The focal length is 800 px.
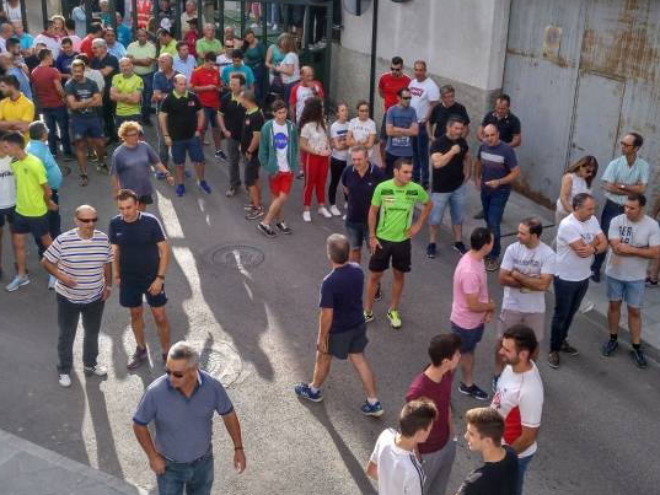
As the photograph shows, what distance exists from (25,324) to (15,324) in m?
0.10

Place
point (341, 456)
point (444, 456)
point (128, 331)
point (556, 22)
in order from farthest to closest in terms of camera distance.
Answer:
point (556, 22) → point (128, 331) → point (341, 456) → point (444, 456)

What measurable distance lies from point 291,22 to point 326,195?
6.34m

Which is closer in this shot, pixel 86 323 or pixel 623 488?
pixel 623 488

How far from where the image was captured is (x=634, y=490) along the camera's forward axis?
6.20 m

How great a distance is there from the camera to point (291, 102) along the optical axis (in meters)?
13.9

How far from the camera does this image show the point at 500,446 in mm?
4421

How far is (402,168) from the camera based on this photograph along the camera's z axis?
8230mm

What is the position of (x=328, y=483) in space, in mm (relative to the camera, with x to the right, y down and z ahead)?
(-9, 1851, 6232)

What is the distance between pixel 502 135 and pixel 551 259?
4.25m

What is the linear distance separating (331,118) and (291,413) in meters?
10.7

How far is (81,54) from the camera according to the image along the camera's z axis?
1358cm

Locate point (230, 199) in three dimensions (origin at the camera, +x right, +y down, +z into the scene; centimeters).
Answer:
(-153, -74, 1230)

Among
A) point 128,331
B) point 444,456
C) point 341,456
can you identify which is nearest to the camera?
point 444,456

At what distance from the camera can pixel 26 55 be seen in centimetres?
1467

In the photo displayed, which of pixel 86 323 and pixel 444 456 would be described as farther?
pixel 86 323

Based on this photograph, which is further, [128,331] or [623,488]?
[128,331]

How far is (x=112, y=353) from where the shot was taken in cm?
804

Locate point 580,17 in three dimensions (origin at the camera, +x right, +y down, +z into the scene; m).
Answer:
(3.48, -3.19, 11.03)

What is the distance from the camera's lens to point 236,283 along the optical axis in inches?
377

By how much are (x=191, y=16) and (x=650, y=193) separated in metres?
10.9

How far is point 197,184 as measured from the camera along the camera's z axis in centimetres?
1291

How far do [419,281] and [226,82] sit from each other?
20.0 feet
